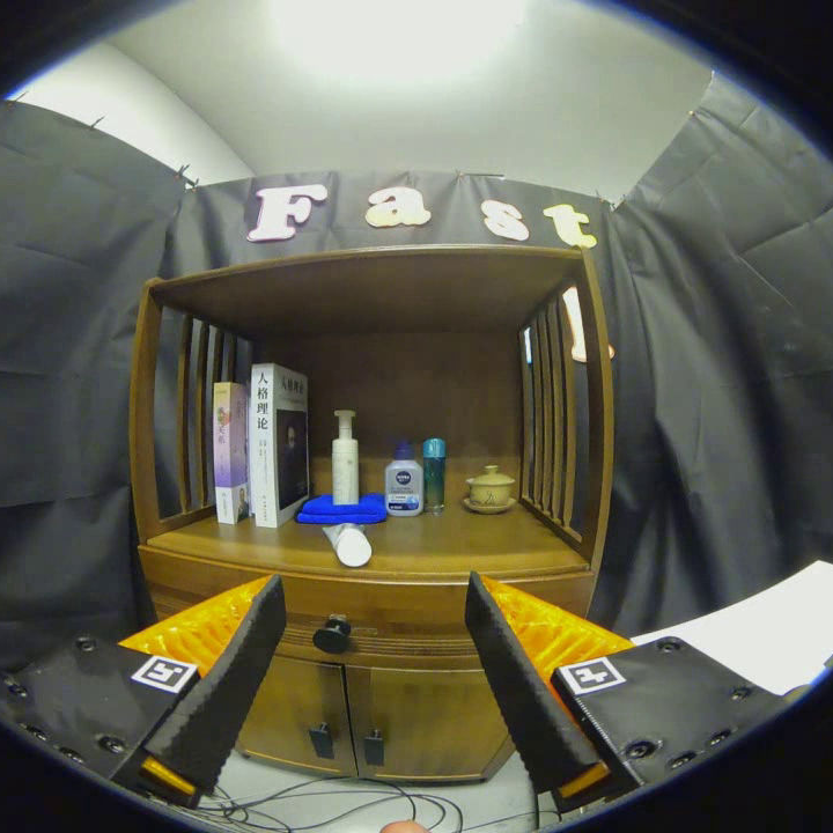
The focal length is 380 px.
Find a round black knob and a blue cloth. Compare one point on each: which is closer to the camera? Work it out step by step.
Round black knob: at (333, 638), depth ~ 32.3 cm
Blue cloth: at (323, 513), depth ~ 55.1 cm
Depths: 32.3 < 55.1
Closer: round black knob
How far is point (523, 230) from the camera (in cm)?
133.5
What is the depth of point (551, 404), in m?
0.49
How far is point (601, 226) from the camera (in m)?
1.31
